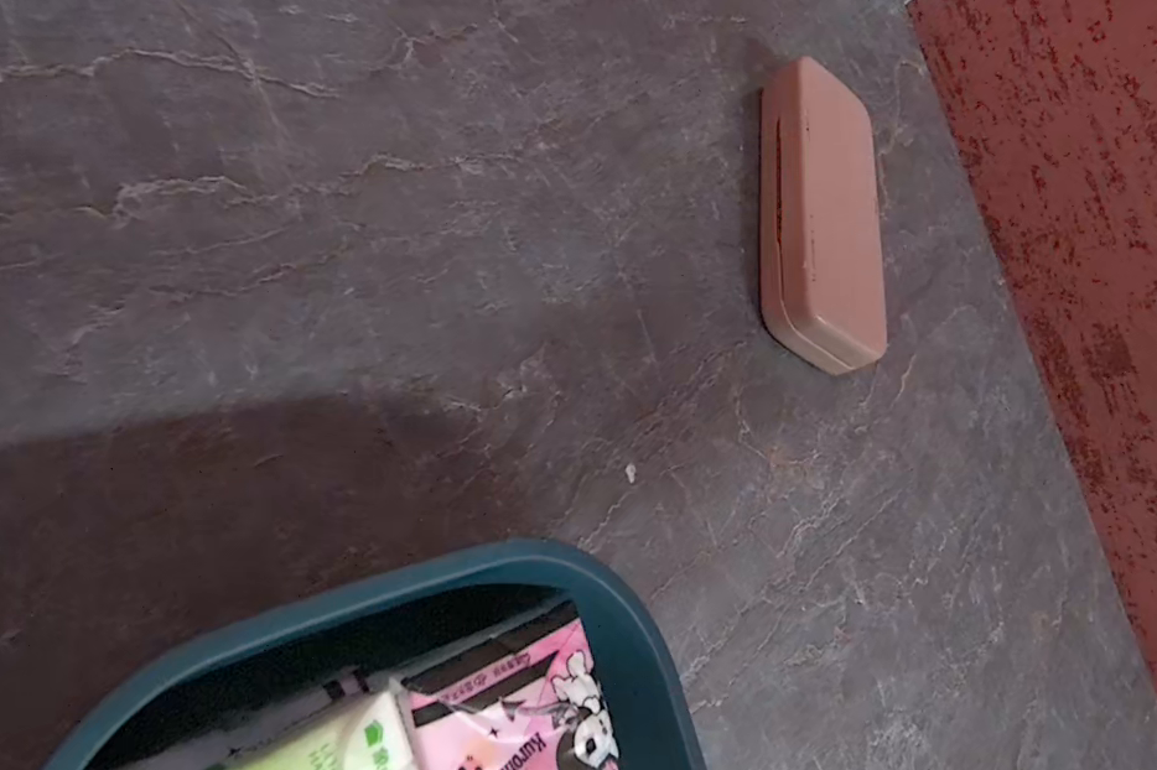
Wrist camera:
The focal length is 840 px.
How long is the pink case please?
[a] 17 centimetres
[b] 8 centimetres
[a]
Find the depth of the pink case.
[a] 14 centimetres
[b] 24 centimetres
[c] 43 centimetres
[c]
